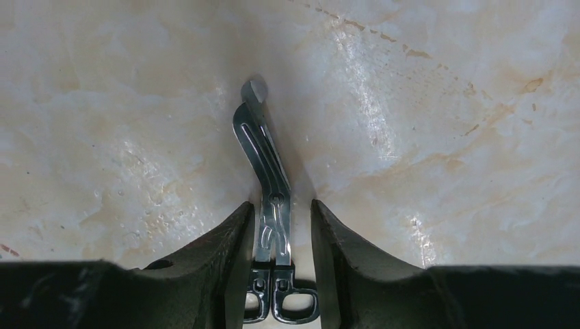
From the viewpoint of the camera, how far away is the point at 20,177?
141mm

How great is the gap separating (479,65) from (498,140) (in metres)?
0.039

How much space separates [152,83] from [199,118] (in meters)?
0.023

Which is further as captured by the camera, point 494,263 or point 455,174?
point 494,263

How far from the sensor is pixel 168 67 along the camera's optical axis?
122 millimetres

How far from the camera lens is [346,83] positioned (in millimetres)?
126

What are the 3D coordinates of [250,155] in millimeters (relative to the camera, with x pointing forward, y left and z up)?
(137, 18, 5)

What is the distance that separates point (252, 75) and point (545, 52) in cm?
12.4

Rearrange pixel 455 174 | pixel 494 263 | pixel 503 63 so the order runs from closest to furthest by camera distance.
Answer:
pixel 503 63 → pixel 455 174 → pixel 494 263

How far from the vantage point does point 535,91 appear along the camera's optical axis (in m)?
0.130

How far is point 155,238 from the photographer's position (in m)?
0.158

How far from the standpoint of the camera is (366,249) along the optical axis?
0.286ft

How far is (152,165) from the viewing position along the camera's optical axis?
140 mm

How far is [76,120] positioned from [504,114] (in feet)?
0.634

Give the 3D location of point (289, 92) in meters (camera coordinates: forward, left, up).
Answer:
(0.127, 0.000, 0.032)

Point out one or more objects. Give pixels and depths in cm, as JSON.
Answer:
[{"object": "scissors", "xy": [268, 179], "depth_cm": 14.2}]

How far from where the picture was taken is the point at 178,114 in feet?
0.426
